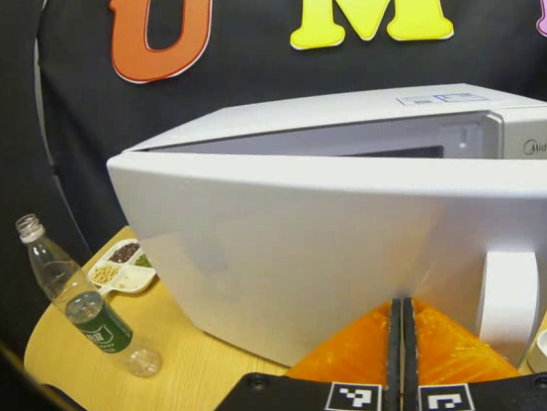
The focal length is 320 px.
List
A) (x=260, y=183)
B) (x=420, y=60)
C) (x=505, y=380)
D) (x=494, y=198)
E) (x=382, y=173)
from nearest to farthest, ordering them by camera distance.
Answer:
(x=505, y=380) → (x=494, y=198) → (x=382, y=173) → (x=260, y=183) → (x=420, y=60)

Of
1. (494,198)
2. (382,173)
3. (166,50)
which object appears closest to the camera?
(494,198)

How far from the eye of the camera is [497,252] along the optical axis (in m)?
0.104

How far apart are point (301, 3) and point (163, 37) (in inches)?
12.26

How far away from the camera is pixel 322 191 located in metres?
0.130

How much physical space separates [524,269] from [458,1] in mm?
670

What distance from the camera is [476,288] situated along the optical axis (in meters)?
0.119

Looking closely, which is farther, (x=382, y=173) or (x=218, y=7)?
(x=218, y=7)

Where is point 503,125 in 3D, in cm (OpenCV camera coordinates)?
(15.5, -6.2, 16.7)

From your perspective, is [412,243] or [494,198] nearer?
[494,198]

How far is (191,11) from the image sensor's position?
55.5 cm

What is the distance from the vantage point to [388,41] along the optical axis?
52.3cm

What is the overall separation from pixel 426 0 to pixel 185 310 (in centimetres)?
72.1

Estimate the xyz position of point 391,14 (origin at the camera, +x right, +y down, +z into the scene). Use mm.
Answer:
(200, -439, 498)

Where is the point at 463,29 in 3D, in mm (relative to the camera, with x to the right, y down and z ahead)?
(355, -415, 463)

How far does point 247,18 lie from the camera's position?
55.3 cm

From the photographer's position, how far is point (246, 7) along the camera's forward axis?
0.543 meters

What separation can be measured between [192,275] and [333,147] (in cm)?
15.7

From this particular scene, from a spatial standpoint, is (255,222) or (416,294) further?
(255,222)

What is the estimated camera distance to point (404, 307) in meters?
0.130

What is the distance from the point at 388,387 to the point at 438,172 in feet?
0.299

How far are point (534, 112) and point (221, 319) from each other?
0.325 meters

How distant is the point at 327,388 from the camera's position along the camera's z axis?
0.076 meters
